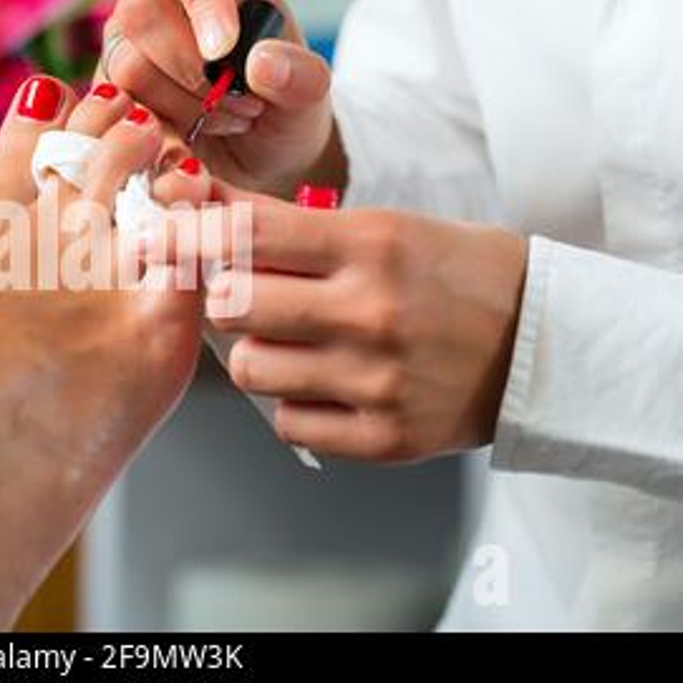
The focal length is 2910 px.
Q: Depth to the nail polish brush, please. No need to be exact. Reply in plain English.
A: The camera is 98 cm from the nail polish brush.
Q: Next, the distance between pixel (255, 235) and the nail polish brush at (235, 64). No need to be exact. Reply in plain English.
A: About 12 cm.
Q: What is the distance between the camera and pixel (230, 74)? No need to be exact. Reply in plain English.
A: 98 cm from the camera.
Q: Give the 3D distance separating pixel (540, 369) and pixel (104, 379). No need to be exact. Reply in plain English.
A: I get 15 cm.
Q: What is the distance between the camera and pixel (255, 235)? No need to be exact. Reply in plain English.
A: 87 cm, roughly.
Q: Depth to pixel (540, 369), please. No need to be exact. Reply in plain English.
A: Roughly 88 cm from the viewpoint.
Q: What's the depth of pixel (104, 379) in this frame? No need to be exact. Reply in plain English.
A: 94 cm from the camera.
